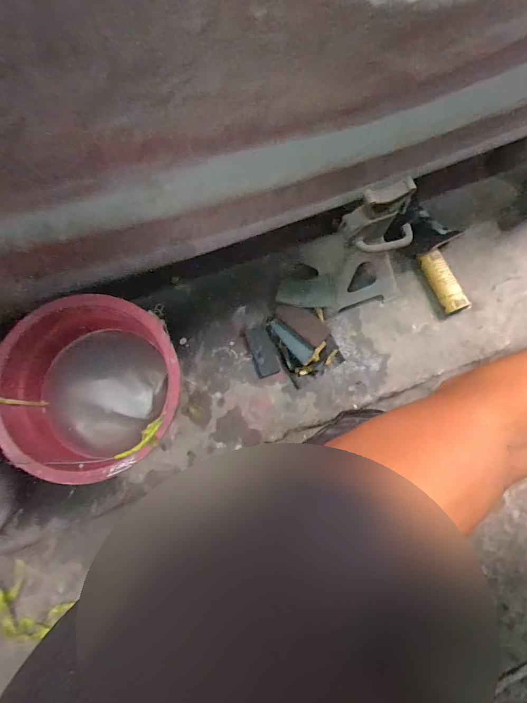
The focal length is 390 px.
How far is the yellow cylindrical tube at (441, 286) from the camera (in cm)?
86.4
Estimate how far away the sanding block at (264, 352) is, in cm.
82.3
